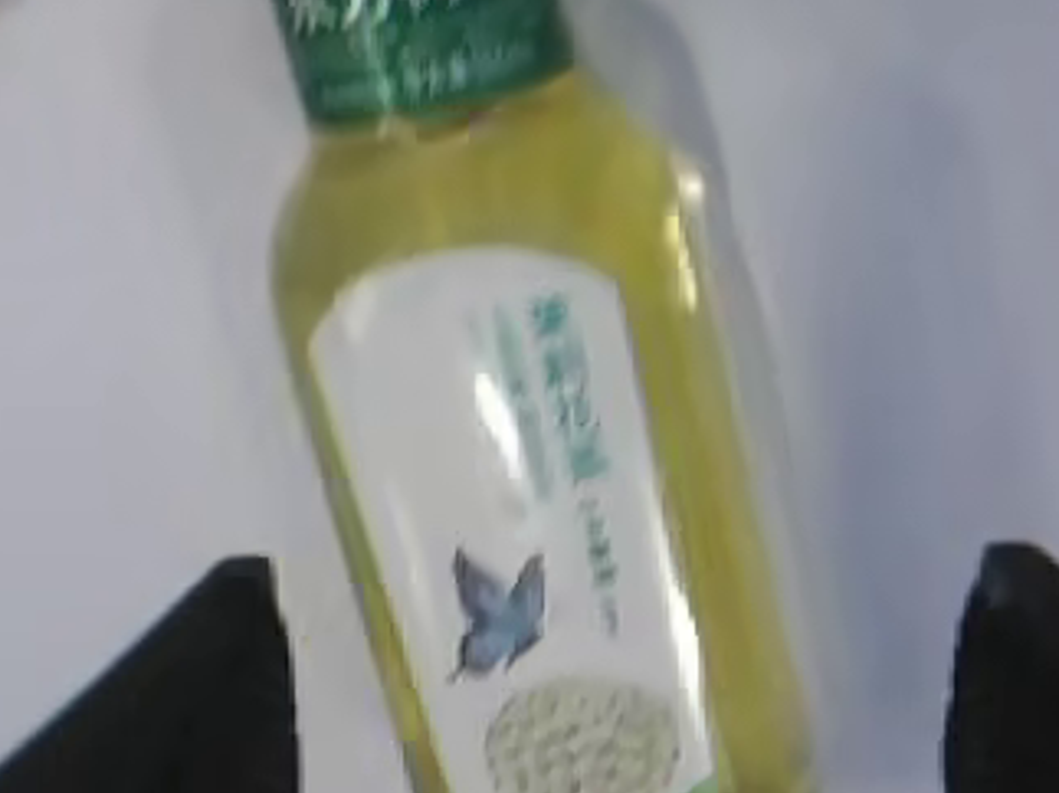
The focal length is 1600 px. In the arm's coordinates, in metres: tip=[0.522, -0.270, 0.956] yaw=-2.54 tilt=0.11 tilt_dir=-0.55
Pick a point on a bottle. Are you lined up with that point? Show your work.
Bottle: at (522, 385)
Where the gripper would land: (635, 187)
Offset right in the picture ≈ -0.015 m
Offset up in the picture ≈ -0.024 m
Picture right, in the arm's axes = (cos(yaw), sin(yaw)) = (cos(-2.54), sin(-2.54)) = (-0.824, -0.566)
Picture up, in the arm's axes = (-sin(yaw), cos(yaw)) = (0.566, -0.824)
Move = offset right · picture right + offset up · picture up = -0.015 · (-0.824, -0.566) + (-0.024) · (0.566, -0.824) = (-0.001, 0.028) m
Target = tip + move = (0.522, -0.270) + (-0.001, 0.028) = (0.521, -0.242) m
Length of the move = √((-0.001)² + 0.028²) = 0.028 m
Lined up (within 0.02 m)? 0.028 ≥ 0.02, so no
